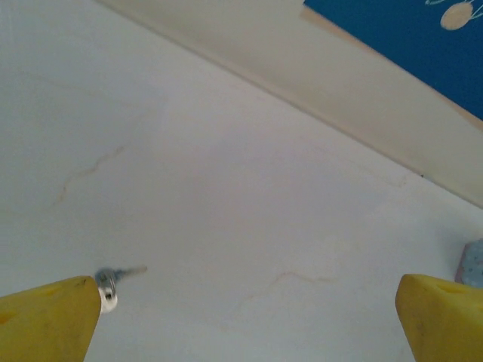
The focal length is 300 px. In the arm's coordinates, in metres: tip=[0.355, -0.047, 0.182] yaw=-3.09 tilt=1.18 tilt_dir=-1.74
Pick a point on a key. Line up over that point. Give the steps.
Key: pixel (108, 277)
Where the gripper would land: (135, 361)
Offset right in the picture: about -0.033 m
Offset up in the picture: about 0.055 m
Picture right, in the arm's axes = (cos(yaw), sin(yaw)) = (cos(-3.09), sin(-3.09)) = (-0.999, -0.052)
Picture up, in the arm's axes = (-sin(yaw), cos(yaw)) = (0.052, -0.999)
Move = offset right * picture right + offset up * picture up = -0.033 * (-0.999, -0.052) + 0.055 * (0.052, -0.999) = (0.036, -0.053) m
New position = tip + move = (0.355, -0.047) + (0.036, -0.053) = (0.391, -0.100) m
Length of the move = sqrt(0.036^2 + (-0.053)^2) = 0.064 m
Lined up to begin with (within 0.02 m)? 0.064 >= 0.02, so no
